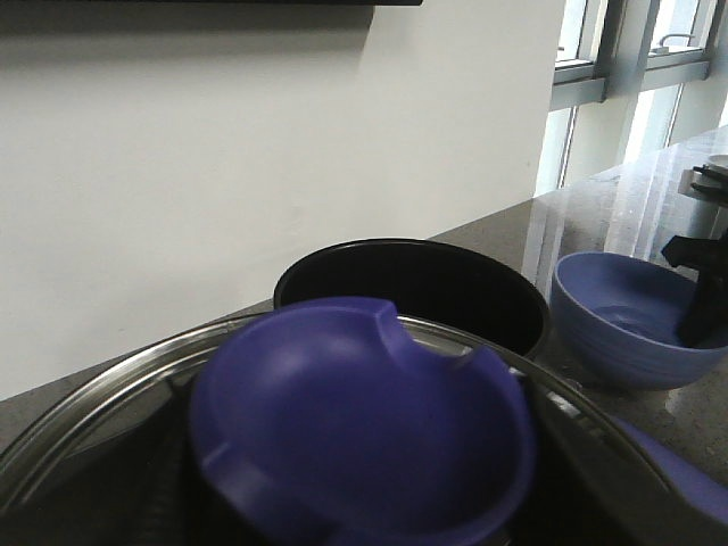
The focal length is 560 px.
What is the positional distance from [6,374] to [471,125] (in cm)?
57.9

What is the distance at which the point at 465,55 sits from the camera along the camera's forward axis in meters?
0.684

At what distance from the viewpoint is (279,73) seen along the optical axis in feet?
1.704

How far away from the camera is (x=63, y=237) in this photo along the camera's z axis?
1.457ft

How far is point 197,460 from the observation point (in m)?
0.083

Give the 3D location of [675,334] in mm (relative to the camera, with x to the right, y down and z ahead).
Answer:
(274, 75, 499)

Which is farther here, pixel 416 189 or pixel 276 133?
pixel 416 189

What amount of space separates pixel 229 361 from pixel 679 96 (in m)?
2.486

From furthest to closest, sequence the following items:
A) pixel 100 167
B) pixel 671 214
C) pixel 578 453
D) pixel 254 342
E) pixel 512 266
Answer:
pixel 671 214 → pixel 512 266 → pixel 100 167 → pixel 254 342 → pixel 578 453

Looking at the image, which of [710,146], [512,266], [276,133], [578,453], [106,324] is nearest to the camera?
[578,453]

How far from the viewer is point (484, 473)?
92 millimetres

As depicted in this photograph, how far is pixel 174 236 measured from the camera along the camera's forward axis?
20.02 inches

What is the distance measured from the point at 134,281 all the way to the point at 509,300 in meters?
0.322

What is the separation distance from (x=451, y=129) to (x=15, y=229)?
0.494 meters

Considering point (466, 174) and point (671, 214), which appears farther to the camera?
point (671, 214)

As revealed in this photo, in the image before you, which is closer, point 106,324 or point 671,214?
point 106,324

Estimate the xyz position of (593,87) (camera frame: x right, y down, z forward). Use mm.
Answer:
(631, -450, 1559)

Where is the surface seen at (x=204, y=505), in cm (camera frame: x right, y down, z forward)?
(-2.4, 3.8, 8.4)

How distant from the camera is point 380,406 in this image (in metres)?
0.104

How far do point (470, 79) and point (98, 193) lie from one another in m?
0.460

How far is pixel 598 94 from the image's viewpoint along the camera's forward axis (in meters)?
1.593

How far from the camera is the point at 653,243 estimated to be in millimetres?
780
